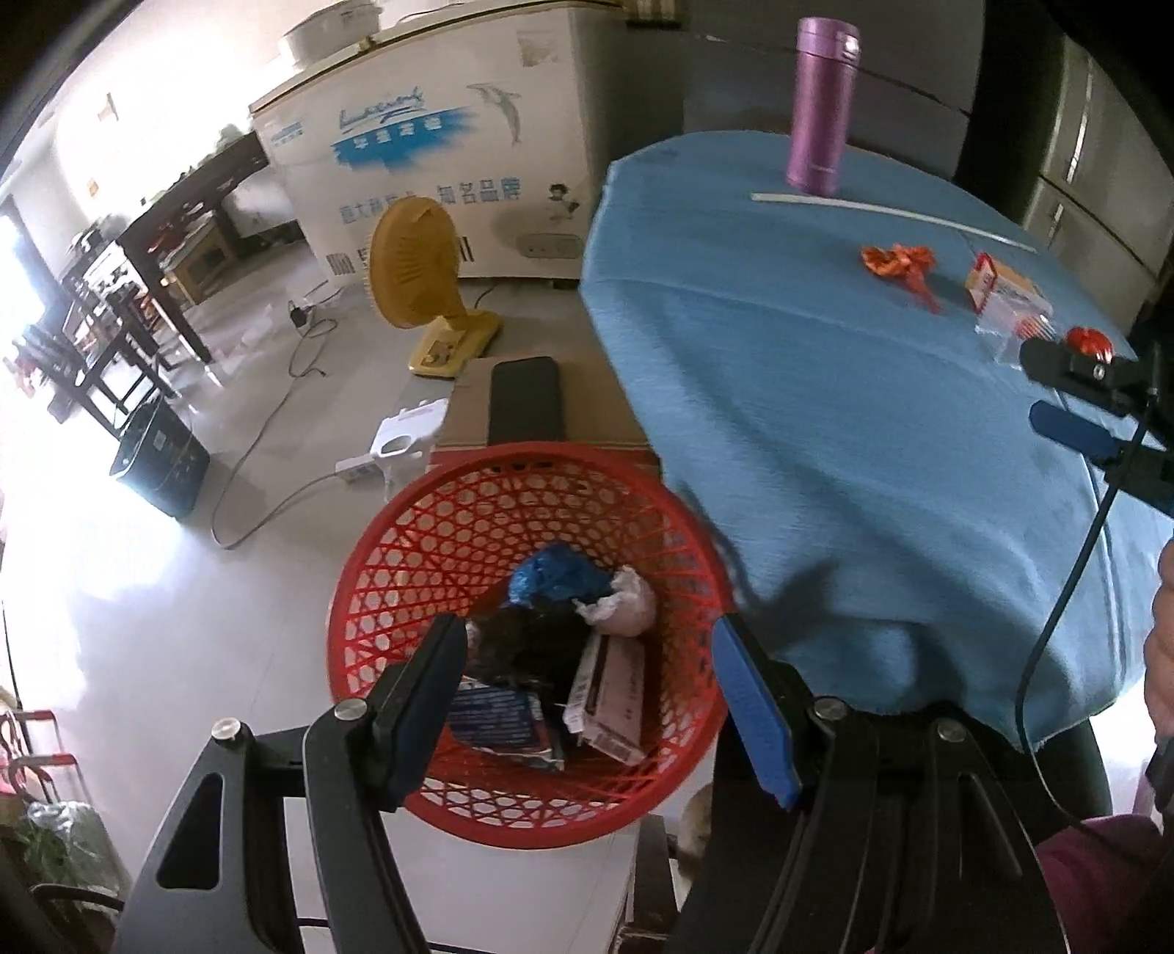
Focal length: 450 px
<question>If I'm looking through this camera, how far away is the white chest freezer, in cm?</question>
<answer>~82.5 centimeters</answer>
<question>What depth would a depth sensor at the camera report for the blue tablecloth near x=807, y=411, in cm?</question>
<answer>~22.0 centimeters</answer>
<question>Of the orange wrapper and the white strip, which has the smaller depth?</question>
<answer>the orange wrapper</answer>
<question>depth from camera for the white wad
In cm, please.</question>
<answer>~29.5 centimeters</answer>
<question>Let me know the depth of the yellow fan. In cm, please.</question>
<answer>~86.7 centimeters</answer>
<question>i need the depth for the red basket
In cm, please.</question>
<answer>~28.6 centimeters</answer>
